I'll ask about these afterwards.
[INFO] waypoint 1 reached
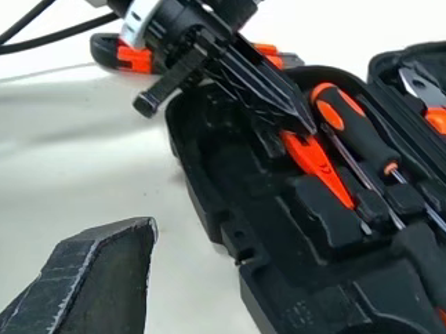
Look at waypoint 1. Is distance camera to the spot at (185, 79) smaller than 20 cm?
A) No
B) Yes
A

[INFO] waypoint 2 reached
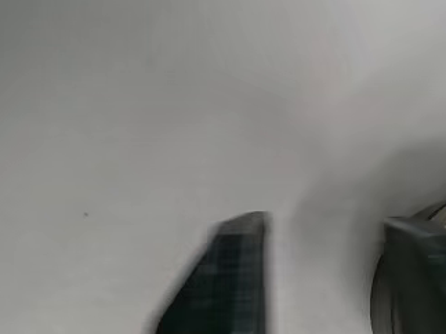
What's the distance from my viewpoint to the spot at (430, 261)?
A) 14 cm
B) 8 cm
B

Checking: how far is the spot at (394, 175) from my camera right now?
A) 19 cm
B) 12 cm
B

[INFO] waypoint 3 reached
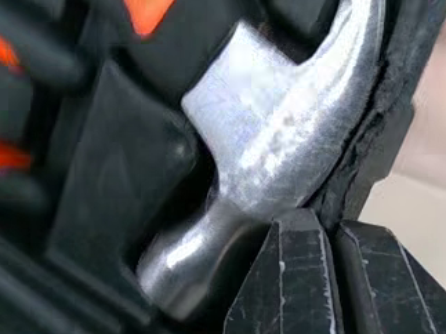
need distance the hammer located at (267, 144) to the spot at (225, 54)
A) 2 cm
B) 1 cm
A

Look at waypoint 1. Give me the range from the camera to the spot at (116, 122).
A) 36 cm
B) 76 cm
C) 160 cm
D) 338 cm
A

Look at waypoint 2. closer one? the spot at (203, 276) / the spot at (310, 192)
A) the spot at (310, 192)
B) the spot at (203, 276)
B

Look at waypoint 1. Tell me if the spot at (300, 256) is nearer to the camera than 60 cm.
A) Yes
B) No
A

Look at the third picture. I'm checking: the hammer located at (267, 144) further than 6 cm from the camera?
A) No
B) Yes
B

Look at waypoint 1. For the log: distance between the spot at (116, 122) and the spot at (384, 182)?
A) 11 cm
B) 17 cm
B

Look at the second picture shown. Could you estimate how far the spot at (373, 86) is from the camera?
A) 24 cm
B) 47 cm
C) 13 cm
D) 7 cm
C

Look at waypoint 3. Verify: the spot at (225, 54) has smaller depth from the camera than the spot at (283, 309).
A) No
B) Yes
A

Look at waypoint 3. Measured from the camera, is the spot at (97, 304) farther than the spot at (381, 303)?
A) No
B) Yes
B

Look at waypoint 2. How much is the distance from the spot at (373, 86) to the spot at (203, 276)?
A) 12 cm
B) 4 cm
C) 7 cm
C

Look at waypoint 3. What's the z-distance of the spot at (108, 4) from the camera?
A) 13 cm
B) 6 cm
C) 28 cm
A

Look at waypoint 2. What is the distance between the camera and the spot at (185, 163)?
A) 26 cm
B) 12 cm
B

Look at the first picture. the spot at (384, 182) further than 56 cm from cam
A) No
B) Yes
A

